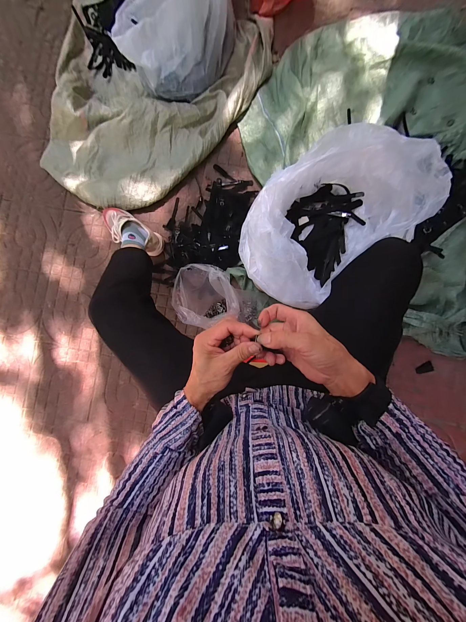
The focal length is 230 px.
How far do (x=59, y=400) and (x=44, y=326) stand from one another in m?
0.276

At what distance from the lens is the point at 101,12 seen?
0.940 meters

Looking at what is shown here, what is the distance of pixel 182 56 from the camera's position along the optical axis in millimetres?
738

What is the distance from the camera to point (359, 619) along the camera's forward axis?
12.9 cm

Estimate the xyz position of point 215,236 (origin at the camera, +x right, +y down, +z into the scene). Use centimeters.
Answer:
(-5.8, -25.2, 78.0)

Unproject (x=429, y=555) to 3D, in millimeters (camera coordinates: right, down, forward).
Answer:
(117, 146, 137)

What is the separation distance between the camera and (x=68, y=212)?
2.928 feet

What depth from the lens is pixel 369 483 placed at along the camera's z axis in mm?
180

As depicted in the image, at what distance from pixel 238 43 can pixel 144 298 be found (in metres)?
1.041

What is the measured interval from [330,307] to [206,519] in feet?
1.405

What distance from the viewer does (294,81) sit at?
814 millimetres

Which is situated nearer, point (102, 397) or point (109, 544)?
point (109, 544)

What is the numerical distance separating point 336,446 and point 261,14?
1386 mm

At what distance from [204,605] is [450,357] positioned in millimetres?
973

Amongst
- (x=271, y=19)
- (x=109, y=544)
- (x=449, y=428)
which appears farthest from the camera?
(x=271, y=19)

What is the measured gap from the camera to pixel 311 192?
0.512 meters

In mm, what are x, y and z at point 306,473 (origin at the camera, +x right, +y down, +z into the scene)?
(63, 137, 195)

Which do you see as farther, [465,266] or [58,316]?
[58,316]

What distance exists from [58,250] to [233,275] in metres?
0.693

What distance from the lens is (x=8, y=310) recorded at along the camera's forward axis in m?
0.869

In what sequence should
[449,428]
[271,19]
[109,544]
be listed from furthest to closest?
[271,19] → [449,428] → [109,544]

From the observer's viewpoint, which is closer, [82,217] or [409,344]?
[409,344]

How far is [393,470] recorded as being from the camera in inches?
10.80
